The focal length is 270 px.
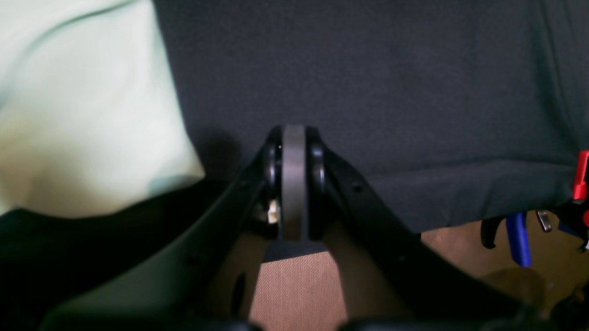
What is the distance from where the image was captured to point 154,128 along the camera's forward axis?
150mm

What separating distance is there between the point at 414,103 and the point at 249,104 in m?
0.124

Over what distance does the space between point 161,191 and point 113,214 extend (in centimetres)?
2.8

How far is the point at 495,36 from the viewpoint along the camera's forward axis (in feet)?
0.687

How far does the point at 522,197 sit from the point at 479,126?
0.330 feet

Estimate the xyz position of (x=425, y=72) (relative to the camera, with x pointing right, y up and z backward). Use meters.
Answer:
(0.098, 0.070, -0.196)

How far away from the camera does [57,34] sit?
5.08 inches

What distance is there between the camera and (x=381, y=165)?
0.200 meters

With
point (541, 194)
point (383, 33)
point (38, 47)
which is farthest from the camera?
point (541, 194)

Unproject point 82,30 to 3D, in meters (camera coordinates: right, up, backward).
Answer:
(-0.105, 0.067, -0.132)

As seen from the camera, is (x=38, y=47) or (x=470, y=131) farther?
(x=470, y=131)

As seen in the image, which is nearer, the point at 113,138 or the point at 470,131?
the point at 113,138

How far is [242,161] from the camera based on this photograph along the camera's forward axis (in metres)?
0.167

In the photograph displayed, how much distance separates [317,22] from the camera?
165mm

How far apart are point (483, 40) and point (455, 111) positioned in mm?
59

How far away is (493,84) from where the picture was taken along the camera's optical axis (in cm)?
21.9

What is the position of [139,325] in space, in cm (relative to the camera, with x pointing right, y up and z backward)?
(-2.2, -2.3, -3.7)

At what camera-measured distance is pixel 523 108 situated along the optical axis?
0.235m

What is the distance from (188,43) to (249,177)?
103 mm

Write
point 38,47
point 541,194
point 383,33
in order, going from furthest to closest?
1. point 541,194
2. point 383,33
3. point 38,47

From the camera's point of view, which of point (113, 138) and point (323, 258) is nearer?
point (113, 138)

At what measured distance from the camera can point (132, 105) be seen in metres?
0.144

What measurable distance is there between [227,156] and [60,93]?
0.288 ft
